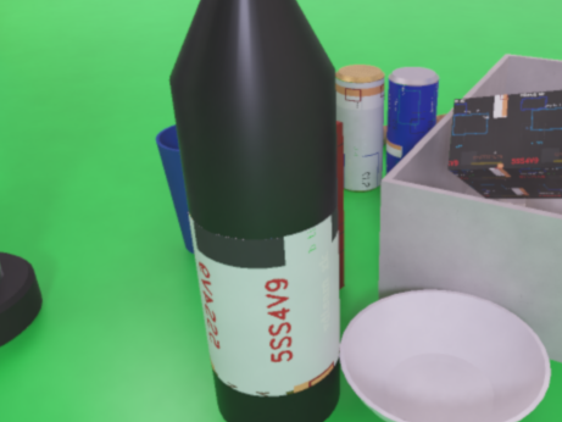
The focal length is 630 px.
Which is the more distant of the can at pixel (410, 110) and the bottle at pixel (261, 185)? Answer in a sentence.
Answer: The can is the farther one.
Estimate, in the real 3D scene, the distance from the can at pixel (410, 110) to the bottle at pixel (261, 185). Use cm. Tell me briefly.
Answer: Best guess: 36.0 centimetres.
What depth would a depth sensor at the camera report for pixel (162, 98)? Use cm. Tell me briefly.
Answer: Maybe 101.9 centimetres.
What distance separates pixel (211, 4) from the camera? Use cm. Answer in a sentence.
Answer: Pixel (211, 4) sits about 30.5 centimetres away.
